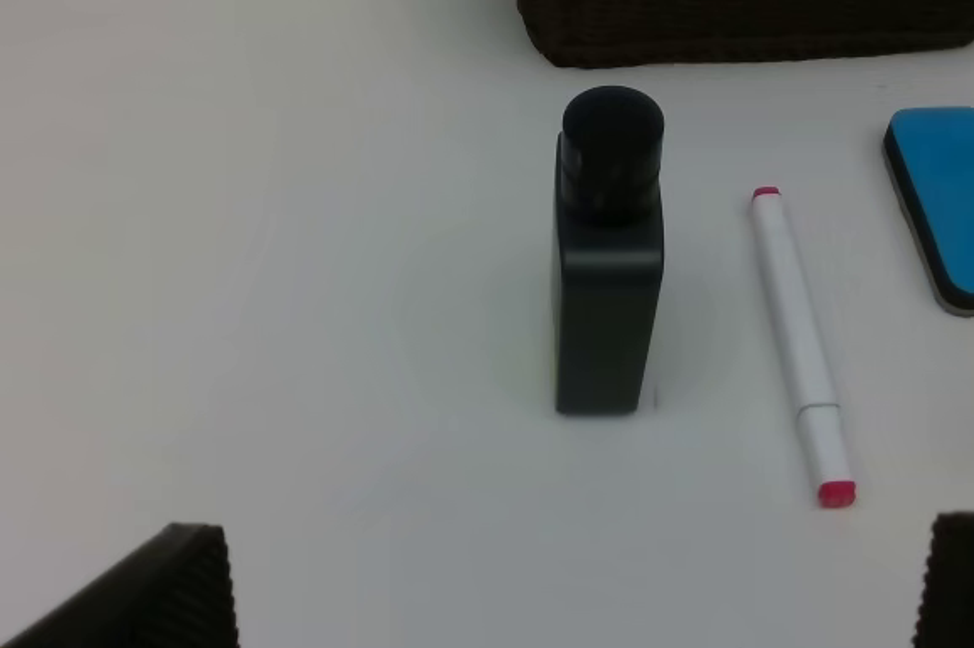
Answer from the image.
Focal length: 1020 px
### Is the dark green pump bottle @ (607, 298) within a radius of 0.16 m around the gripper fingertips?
No

